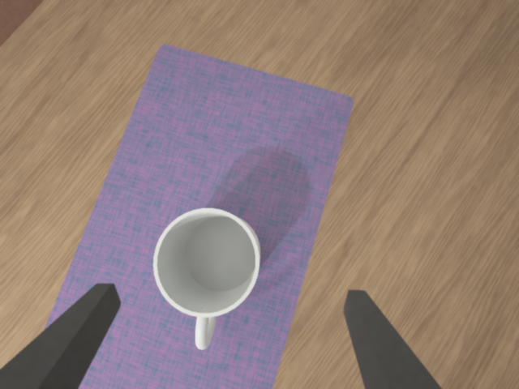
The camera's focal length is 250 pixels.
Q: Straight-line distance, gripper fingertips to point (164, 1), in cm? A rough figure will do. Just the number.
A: 39
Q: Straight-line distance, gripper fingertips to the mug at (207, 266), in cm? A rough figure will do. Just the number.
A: 19
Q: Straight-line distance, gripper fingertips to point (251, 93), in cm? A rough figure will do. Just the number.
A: 27
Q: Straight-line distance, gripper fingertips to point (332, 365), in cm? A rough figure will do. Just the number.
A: 23
